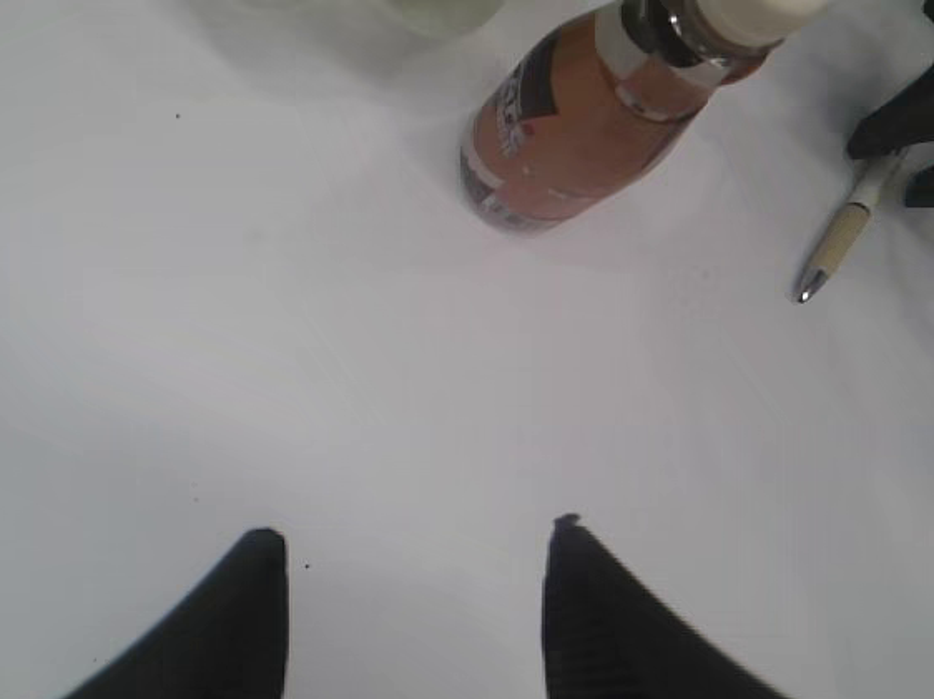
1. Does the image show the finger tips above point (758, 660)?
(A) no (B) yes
B
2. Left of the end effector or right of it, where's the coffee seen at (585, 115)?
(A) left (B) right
B
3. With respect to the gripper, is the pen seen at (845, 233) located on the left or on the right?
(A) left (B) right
B
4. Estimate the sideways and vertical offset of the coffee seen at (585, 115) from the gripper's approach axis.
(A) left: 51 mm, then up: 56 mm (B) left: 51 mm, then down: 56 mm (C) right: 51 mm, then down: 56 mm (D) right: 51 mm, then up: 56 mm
D
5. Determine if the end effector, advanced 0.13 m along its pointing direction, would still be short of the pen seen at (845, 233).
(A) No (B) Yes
B
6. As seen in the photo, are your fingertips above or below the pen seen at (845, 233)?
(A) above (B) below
B
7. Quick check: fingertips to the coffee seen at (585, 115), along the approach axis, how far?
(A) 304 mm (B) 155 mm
B
